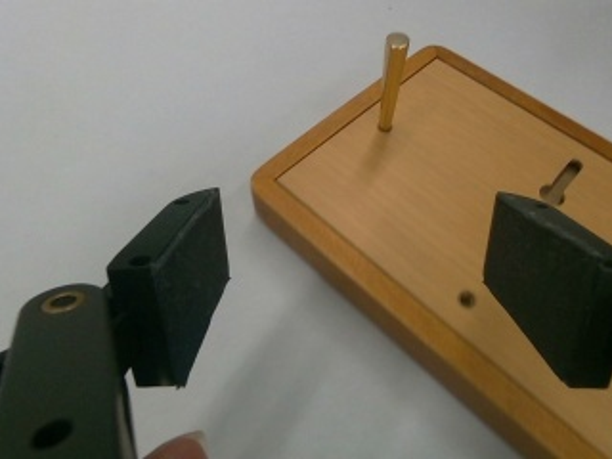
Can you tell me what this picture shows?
Two dark gripper jaws are held open above a pale surface, near a wooden board with a brass-colored pin standing in it.
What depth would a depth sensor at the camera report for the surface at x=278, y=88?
20.9 centimeters
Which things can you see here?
A wooden board with holes, a brass-colored pin, dark gripper jaws, a fingertip and a pale surface.
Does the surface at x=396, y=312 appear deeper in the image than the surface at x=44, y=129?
nope
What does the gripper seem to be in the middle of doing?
Possibly reaching toward a board
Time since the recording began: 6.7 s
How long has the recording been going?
6.7 seconds
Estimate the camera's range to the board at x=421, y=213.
14.6 centimeters
